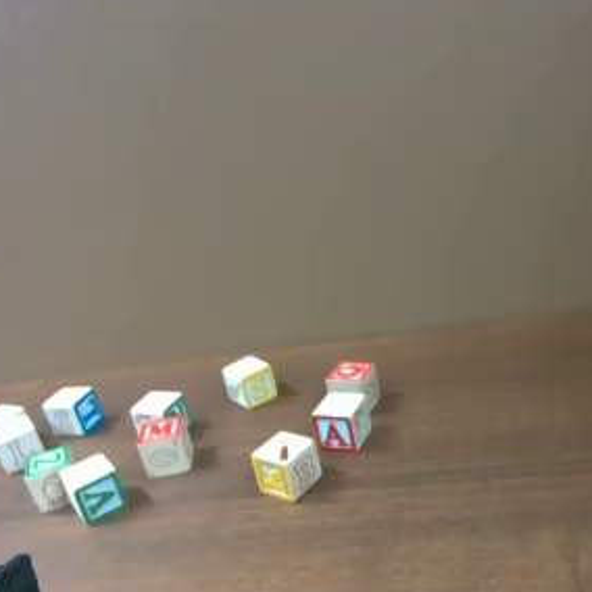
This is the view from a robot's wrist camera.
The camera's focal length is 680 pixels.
[request] From the camera's view, the football-marked cube seen at column 284, row 459 is not on which side of the baseball-marked cube seen at column 71, row 407: left or right?
[reply] left
[request] Hit the baseball-marked cube seen at column 71, row 407 sideways toward the farthest side edge of the frame. Which way is that, left or right?
[reply] right
